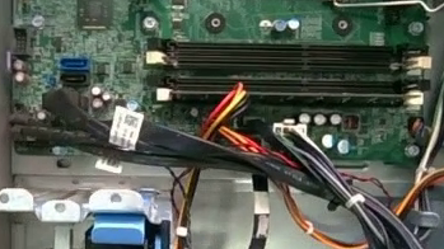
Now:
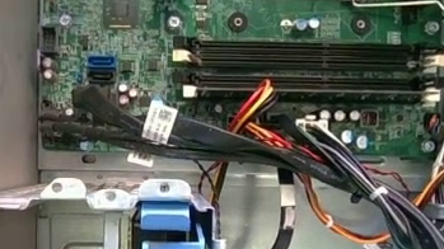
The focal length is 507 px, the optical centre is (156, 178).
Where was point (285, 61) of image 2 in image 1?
[264, 63]
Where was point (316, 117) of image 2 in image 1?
[294, 121]
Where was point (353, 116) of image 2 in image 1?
[333, 120]
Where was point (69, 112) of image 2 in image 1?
[41, 116]
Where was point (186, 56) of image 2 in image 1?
[160, 58]
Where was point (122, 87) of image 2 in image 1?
[96, 90]
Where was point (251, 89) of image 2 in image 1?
[225, 93]
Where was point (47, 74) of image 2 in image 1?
[19, 77]
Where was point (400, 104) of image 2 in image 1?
[383, 108]
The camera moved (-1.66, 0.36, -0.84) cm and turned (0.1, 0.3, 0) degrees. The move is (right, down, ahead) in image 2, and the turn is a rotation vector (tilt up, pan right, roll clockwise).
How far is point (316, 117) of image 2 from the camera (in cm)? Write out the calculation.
Match in image 1: (294, 121)
Lens distortion: small
With the camera's turn undone = (294, 121) rotated by (-0.1, -0.3, 0) degrees = (291, 122)
Shift in x = 291 - 316 = -25 px
Pixels from centre = 291 - 156 = 135 px
Depth = (focal length * move right - pixels from centre * move ahead) / shift = (507 * (-1.66) - 135 * (-0.84)) / (-25) = (-841.62 - (-113.4)) / (-25) = -728.22 / (-25) = 29.1 cm
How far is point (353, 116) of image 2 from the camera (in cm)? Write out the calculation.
Match in image 1: (333, 120)
Lens distortion: small
With the camera's turn undone = (333, 120) rotated by (-0.1, -0.3, 0) degrees = (330, 121)
Shift in x = 330 - 353 = -23 px
Pixels from centre = 330 - 156 = 174 px
Depth = (focal length * move right - pixels from centre * move ahead) / shift = (507 * (-1.66) - 174 * (-0.84)) / (-23) = (-841.62 - (-146.16)) / (-23) = -695.46 / (-23) = 30.2 cm
